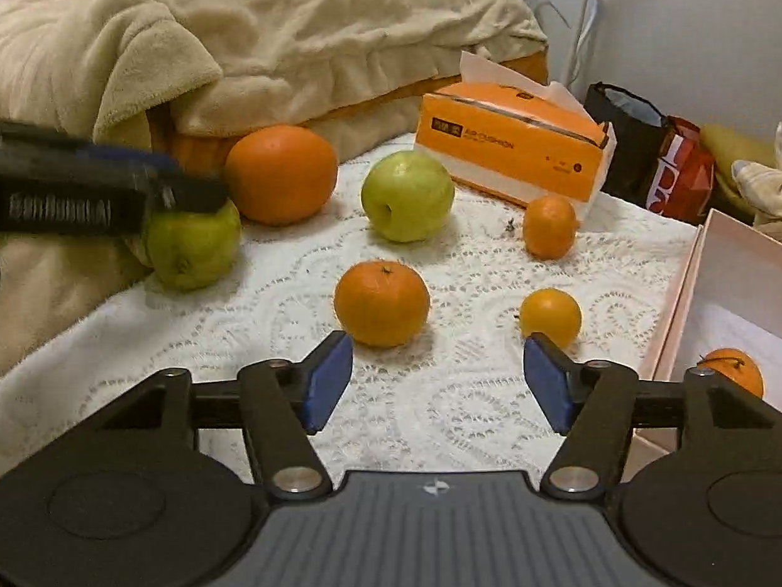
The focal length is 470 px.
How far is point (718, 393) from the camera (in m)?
0.076
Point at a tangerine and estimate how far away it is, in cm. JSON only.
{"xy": [379, 301], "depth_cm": 21.9}
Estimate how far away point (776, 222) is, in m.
0.279
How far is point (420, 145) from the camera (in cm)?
39.1
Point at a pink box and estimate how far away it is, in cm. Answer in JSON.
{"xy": [746, 293], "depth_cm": 27.8}
